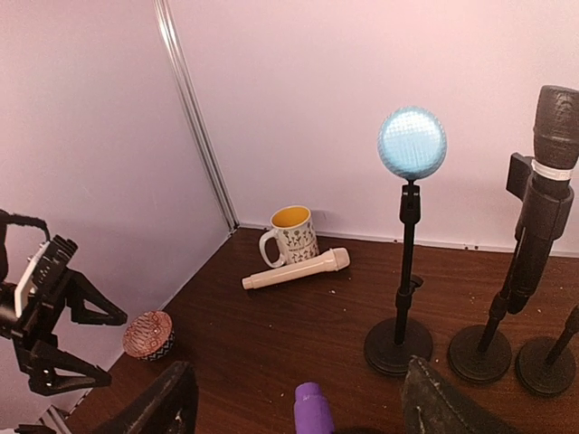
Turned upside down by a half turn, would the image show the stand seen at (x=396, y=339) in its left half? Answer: Yes
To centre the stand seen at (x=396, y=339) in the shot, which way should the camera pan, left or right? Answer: Right
